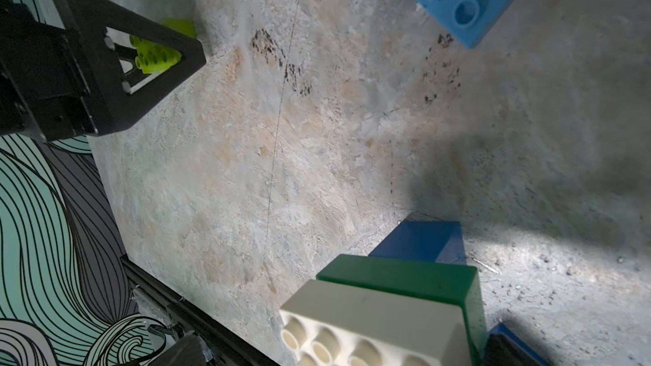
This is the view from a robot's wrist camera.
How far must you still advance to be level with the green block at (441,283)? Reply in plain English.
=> 0.011 m forward.
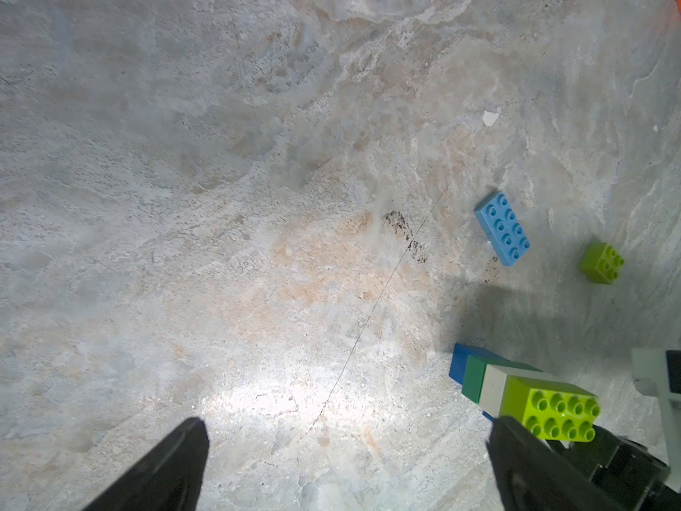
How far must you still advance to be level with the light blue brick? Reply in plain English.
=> 0.207 m forward.
